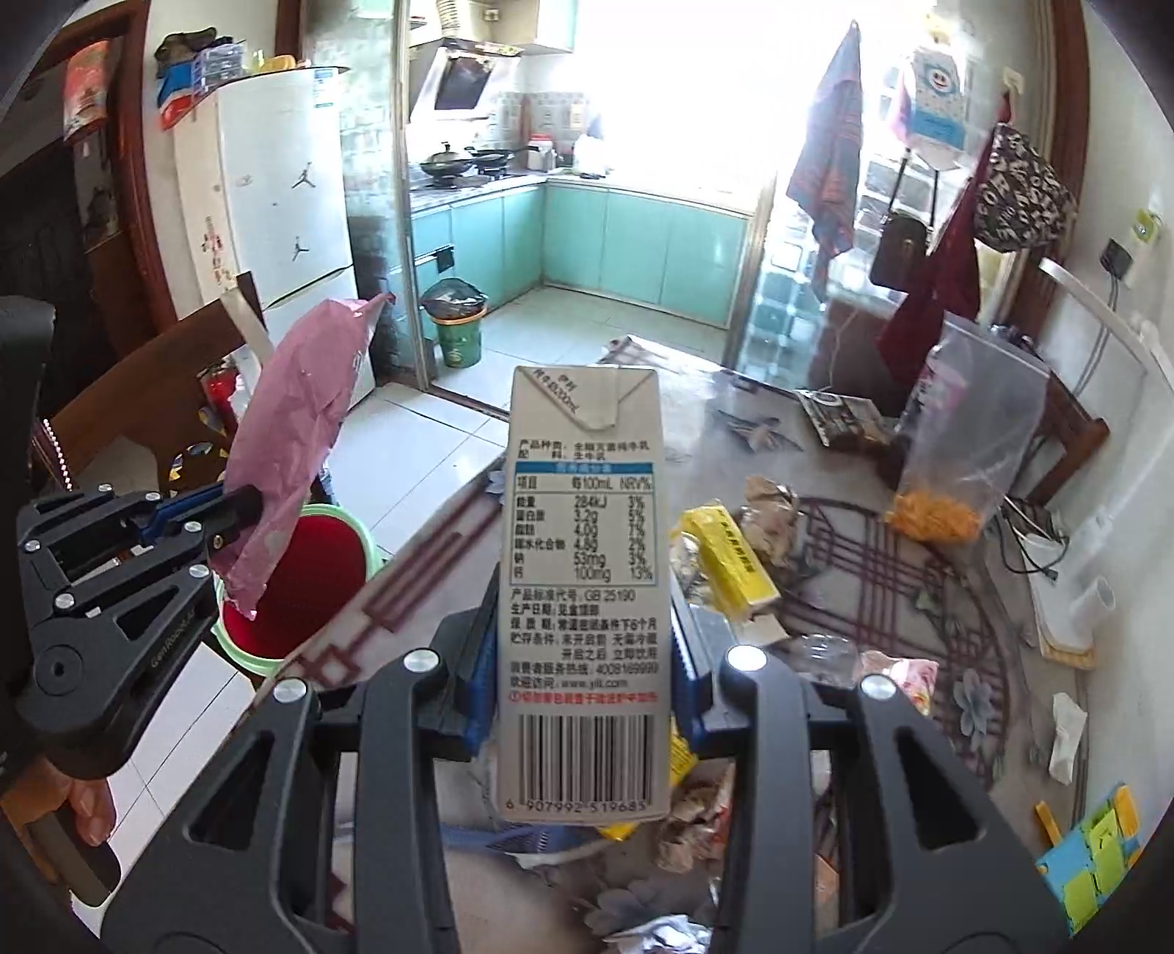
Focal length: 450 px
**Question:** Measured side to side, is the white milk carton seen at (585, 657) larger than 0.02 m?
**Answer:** yes

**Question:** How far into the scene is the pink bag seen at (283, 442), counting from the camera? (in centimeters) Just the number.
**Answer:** 16.3

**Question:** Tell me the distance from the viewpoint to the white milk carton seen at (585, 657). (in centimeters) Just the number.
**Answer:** 8.8

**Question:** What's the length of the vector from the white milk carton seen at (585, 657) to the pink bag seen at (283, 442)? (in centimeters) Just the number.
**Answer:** 15.7

